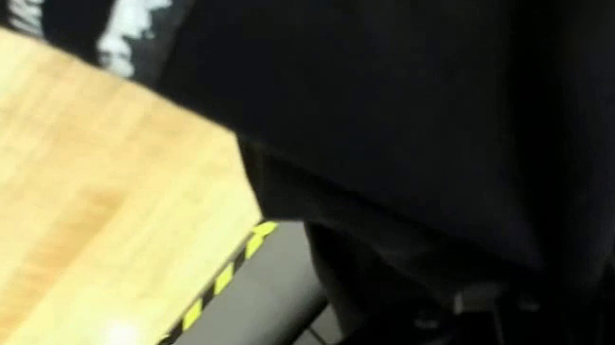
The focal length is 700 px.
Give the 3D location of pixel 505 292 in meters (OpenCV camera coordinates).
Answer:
(0.037, 0.023, 0.128)

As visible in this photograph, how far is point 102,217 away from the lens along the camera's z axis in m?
0.365

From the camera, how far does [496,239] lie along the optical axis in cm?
12.6

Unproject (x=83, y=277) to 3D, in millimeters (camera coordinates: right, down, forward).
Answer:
(-112, 54, 379)

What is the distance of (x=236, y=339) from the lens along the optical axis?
7.181 feet

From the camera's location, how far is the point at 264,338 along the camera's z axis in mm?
2267

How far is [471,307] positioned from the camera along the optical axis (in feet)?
0.410

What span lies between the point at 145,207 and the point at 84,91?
0.076m

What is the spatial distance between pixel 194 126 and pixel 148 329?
0.429 feet

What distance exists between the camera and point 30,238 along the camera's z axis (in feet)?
1.147

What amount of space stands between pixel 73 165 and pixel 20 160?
23 mm

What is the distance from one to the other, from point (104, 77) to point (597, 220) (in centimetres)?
25.3

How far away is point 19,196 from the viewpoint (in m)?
0.335

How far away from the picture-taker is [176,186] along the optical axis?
380 mm

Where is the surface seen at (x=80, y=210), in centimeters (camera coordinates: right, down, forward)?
(-10.6, 1.9, 35.6)

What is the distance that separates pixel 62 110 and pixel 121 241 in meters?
0.084

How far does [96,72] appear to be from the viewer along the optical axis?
1.057 feet
